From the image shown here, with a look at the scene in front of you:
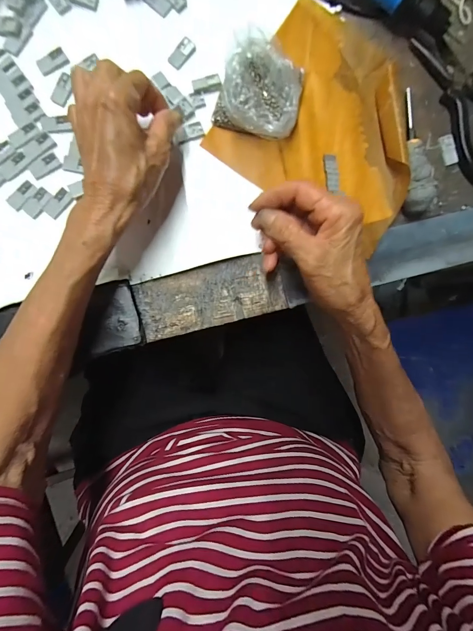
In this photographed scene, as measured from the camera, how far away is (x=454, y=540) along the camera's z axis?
0.22 m

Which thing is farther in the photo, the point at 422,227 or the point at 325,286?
the point at 422,227

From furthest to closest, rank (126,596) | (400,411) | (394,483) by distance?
(394,483) → (400,411) → (126,596)

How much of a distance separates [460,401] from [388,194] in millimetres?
870

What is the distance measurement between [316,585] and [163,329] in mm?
218

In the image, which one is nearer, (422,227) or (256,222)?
(256,222)

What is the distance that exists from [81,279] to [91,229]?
0.117ft

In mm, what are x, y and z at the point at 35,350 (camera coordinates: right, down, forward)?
(-139, 24, 209)

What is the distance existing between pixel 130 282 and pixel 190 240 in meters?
0.07

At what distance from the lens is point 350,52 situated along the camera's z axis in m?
0.30

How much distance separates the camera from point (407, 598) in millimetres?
202

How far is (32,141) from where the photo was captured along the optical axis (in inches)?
10.69

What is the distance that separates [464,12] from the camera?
0.32 metres

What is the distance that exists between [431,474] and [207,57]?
1.455 ft

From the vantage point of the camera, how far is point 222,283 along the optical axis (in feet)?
0.96

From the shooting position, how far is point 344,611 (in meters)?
0.17

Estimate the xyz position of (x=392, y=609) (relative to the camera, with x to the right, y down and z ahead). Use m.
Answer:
(0.103, 0.194, 0.199)

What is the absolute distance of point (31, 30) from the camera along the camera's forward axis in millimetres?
275

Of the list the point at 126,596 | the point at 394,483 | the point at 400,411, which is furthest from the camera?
the point at 394,483

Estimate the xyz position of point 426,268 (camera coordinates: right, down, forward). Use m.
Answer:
(0.194, -0.048, 0.309)

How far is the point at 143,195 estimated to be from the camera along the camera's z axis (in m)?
0.22

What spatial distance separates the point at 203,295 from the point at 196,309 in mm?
15
